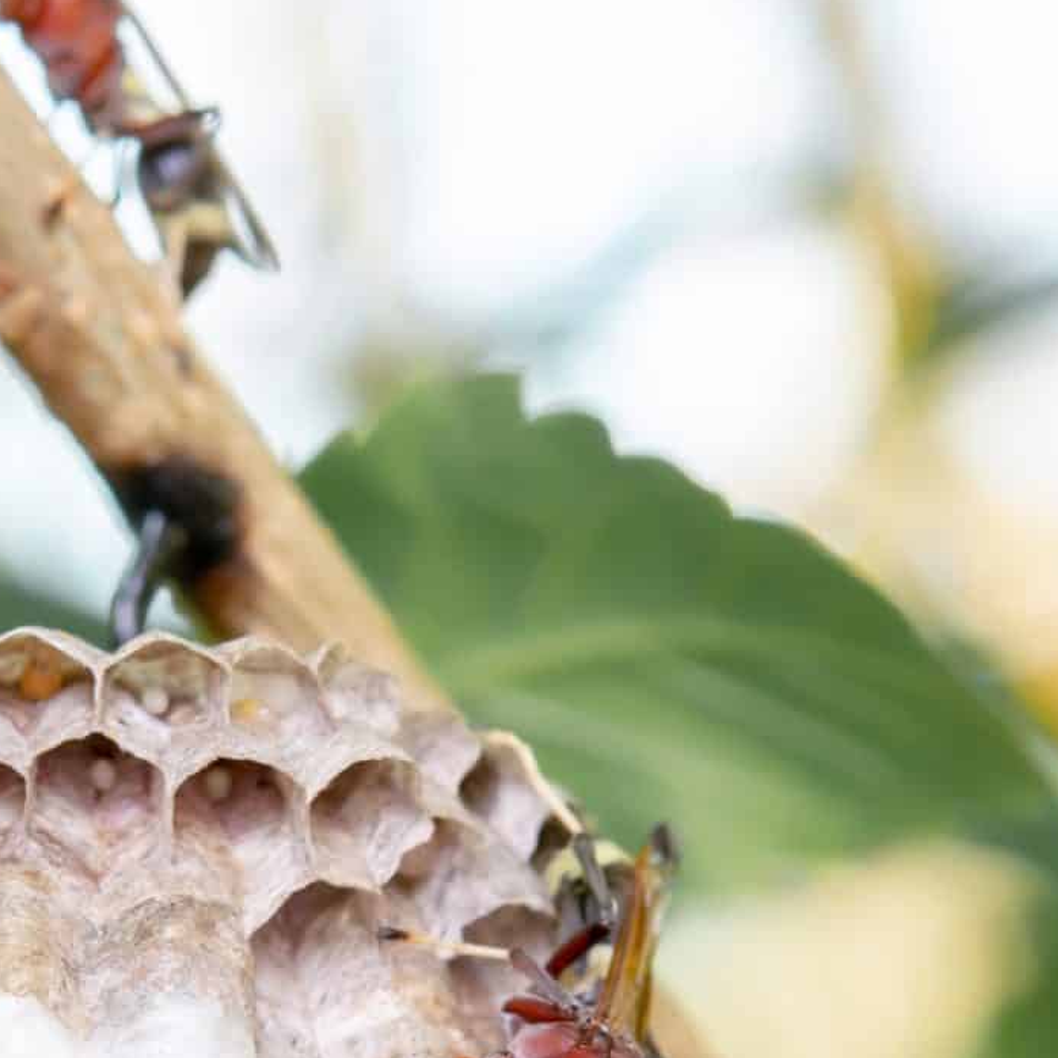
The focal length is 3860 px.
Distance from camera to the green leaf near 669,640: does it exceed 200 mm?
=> nope
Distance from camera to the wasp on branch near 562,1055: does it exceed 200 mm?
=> nope
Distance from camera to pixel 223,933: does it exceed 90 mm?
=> yep
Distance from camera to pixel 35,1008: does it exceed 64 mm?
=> yep
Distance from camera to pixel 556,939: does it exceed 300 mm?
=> nope
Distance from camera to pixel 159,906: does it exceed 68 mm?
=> yep
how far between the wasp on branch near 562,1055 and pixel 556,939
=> about 11 mm
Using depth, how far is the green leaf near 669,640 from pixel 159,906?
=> about 23 mm
